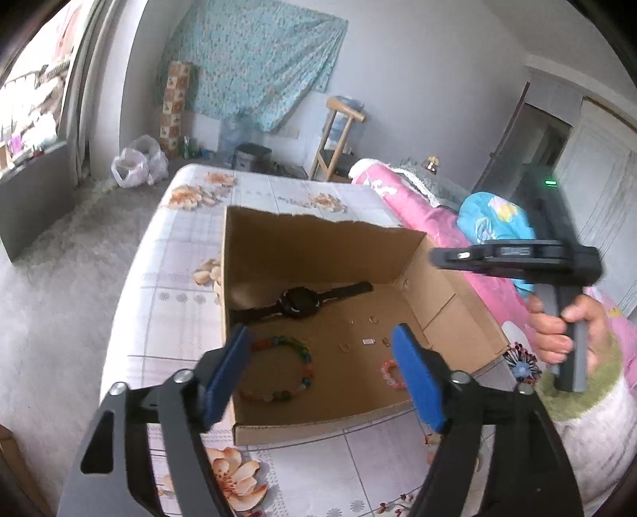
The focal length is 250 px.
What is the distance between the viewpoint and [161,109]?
4.221 feet

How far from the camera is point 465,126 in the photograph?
78.10 inches

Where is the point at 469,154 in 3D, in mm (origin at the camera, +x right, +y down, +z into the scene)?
(1786, -1336, 2263)

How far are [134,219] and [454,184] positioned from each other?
62.37 inches

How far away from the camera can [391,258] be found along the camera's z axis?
378 millimetres

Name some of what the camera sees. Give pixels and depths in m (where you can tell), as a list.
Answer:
- blue garment (494, 223): 0.695 m
- wooden stool (339, 135)
- table (179, 259): 0.312 m
- pink bedspread (446, 223)
- pink bead bracelet (386, 373)
- multicoloured bead bracelet (287, 370)

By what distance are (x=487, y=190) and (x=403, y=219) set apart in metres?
2.667

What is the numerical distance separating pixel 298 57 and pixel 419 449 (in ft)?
7.219

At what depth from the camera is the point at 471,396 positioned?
61mm

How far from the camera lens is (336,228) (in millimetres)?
308

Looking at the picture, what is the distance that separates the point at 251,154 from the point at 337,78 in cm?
99.7

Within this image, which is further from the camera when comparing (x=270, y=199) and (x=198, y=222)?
(x=270, y=199)

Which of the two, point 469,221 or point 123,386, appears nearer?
point 123,386

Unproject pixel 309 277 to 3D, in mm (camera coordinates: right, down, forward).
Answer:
(-13, 14, 354)

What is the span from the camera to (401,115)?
186.7 centimetres

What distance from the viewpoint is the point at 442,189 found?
819 millimetres

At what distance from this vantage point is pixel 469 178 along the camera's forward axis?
8.248 feet

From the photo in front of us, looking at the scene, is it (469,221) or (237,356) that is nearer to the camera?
(237,356)
